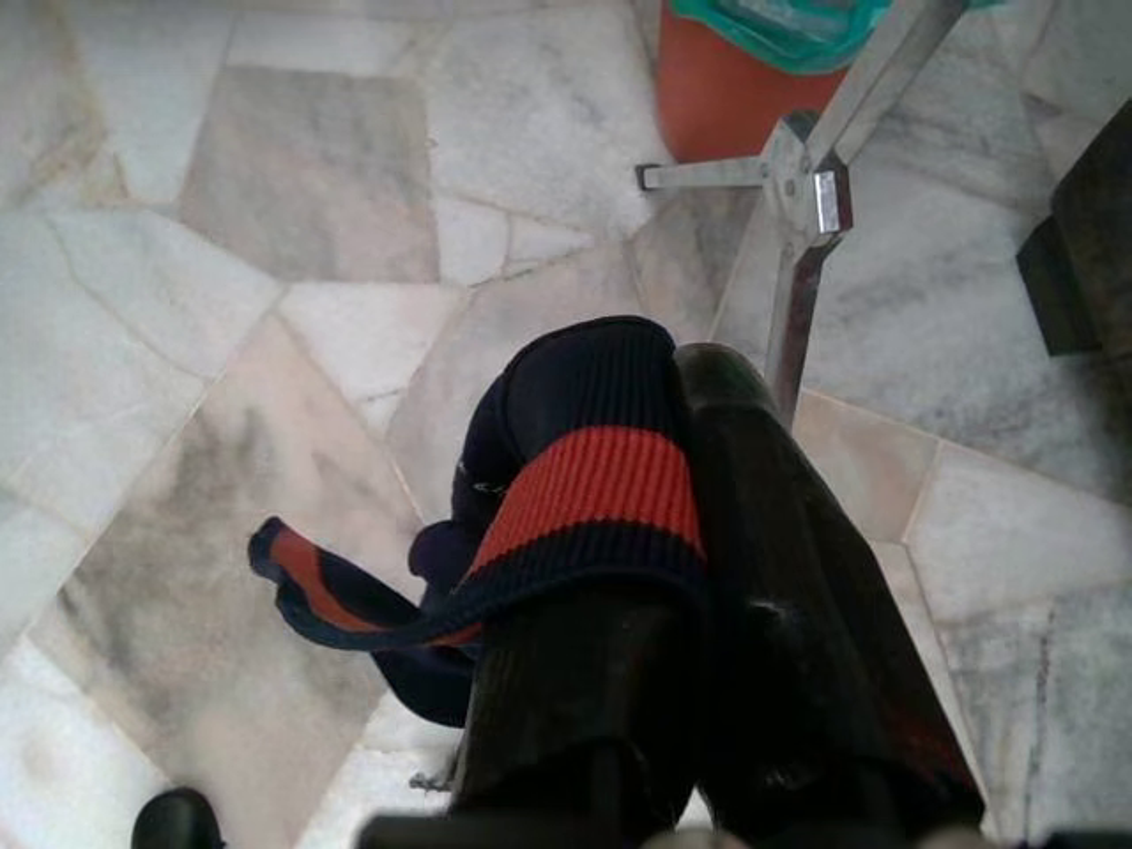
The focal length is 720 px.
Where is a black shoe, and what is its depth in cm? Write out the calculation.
Location: (174, 821)
Edges: (138, 818), (214, 818)
Size in the image = 214 - 138 = 76 px
Physical size: about 6.2 cm
Distance from the camera = focal length * physical size / size in the image = 720 * 6.2 / 76 = 58.7 cm
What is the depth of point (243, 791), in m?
0.62
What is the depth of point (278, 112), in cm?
79.4
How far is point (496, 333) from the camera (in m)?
0.73
